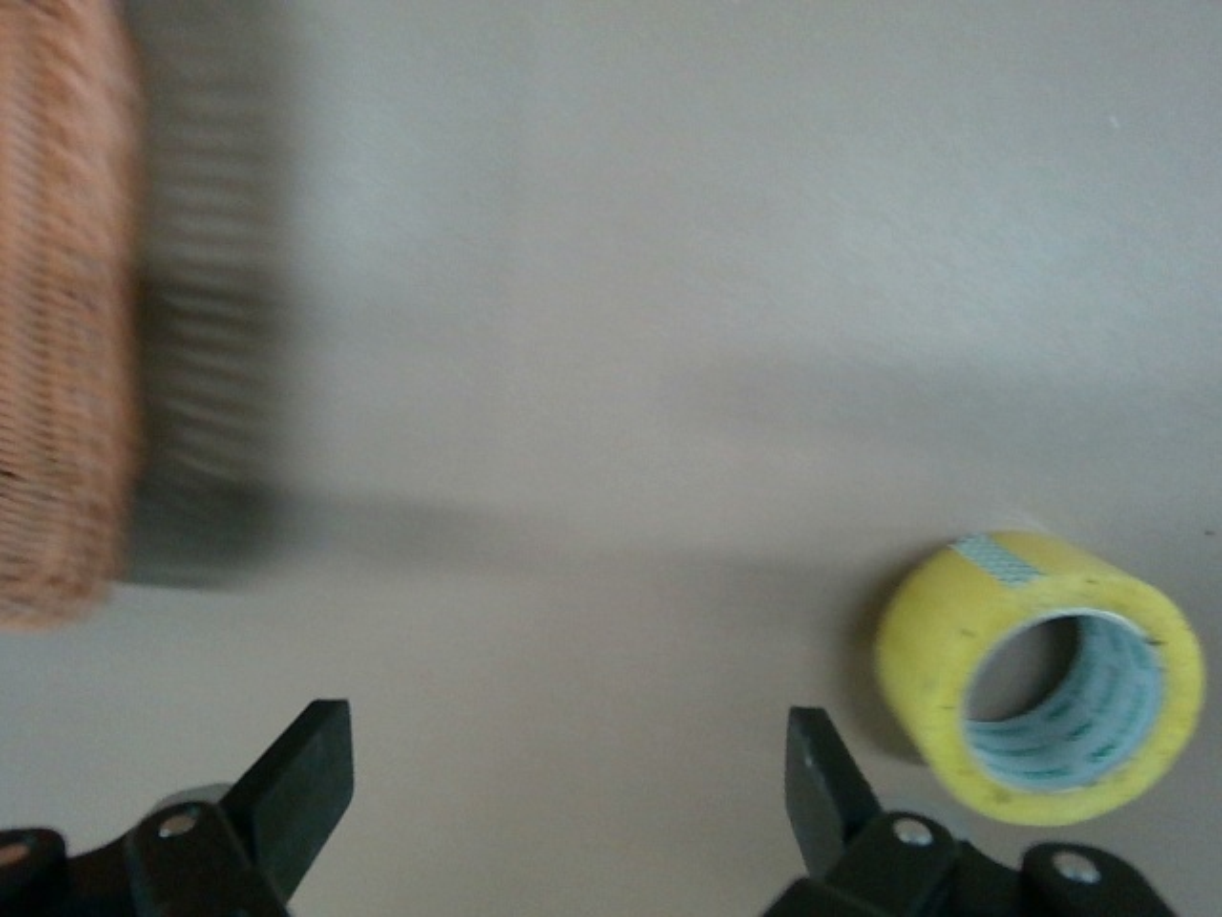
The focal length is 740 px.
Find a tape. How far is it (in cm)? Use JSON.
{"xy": [1093, 746], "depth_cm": 30.9}
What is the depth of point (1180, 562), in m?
0.329
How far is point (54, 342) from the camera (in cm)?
28.7
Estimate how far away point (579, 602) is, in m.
0.325
